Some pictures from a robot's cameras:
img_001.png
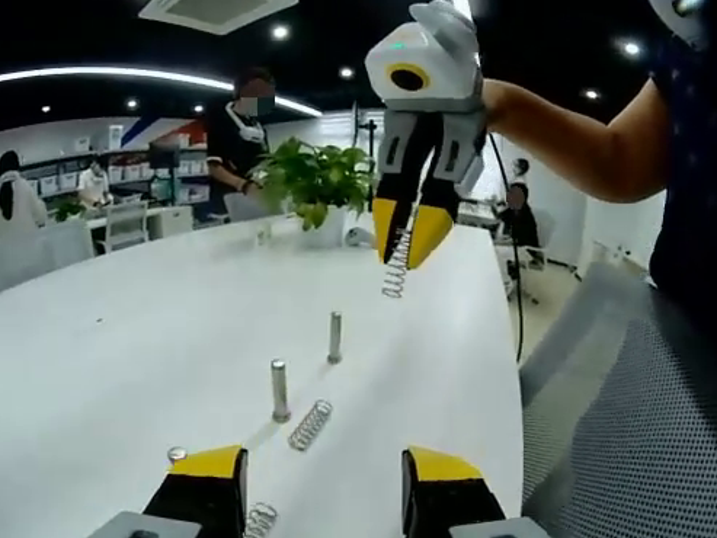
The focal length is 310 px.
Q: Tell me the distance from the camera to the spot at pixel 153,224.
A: 259 centimeters
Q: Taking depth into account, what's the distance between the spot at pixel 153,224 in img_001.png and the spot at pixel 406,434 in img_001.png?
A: 322 centimeters
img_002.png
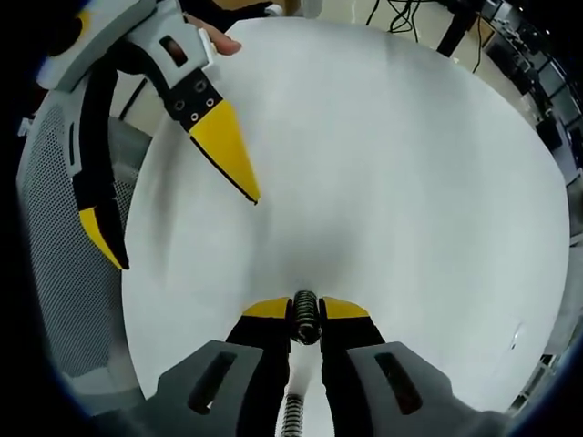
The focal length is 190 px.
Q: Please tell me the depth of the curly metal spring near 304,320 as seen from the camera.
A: 9 centimeters
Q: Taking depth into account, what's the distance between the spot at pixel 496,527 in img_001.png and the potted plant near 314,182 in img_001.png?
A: 83 centimeters
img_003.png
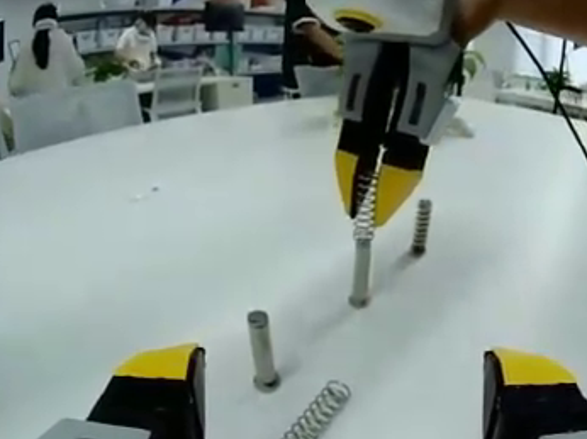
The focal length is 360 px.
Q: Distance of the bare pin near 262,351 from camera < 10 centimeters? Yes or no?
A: No
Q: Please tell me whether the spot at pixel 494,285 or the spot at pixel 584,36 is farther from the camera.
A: The spot at pixel 494,285
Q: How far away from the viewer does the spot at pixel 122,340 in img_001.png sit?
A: 32 centimeters
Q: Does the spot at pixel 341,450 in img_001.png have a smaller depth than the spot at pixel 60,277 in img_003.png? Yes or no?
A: Yes
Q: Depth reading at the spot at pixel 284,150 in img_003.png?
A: 73 centimeters
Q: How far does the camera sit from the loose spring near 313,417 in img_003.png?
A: 19 centimeters
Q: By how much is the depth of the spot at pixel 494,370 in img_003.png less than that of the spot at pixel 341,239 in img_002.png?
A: 5 centimeters
